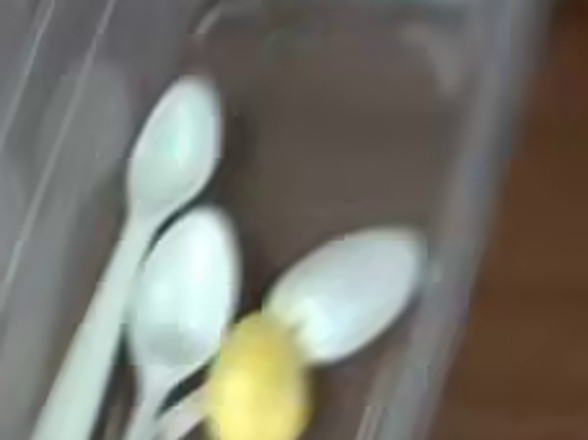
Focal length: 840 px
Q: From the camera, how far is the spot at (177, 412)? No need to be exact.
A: 0.31 m or so.
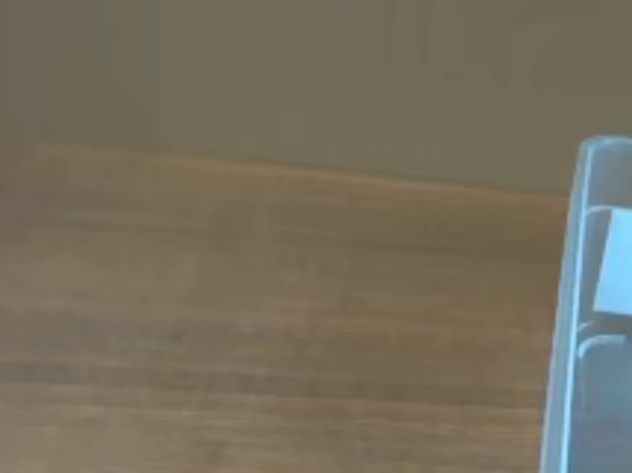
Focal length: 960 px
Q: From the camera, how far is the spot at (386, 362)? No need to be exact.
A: 0.44 m or so.
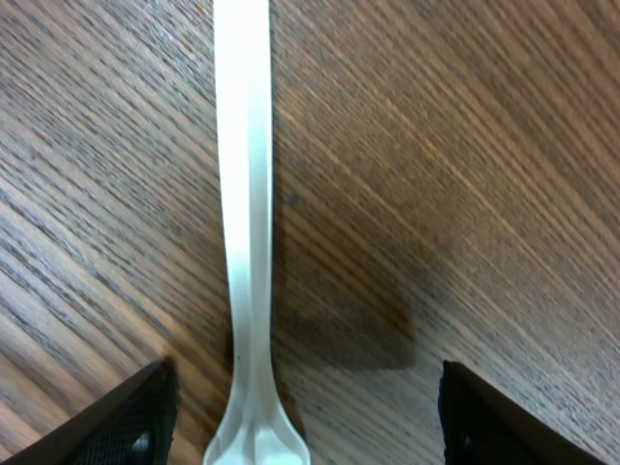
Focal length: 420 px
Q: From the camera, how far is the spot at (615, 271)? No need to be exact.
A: 0.11 m or so.
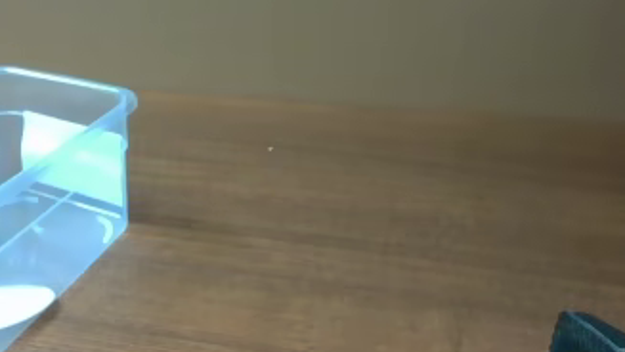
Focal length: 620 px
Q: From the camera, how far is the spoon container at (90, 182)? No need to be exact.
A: 0.38 m or so.
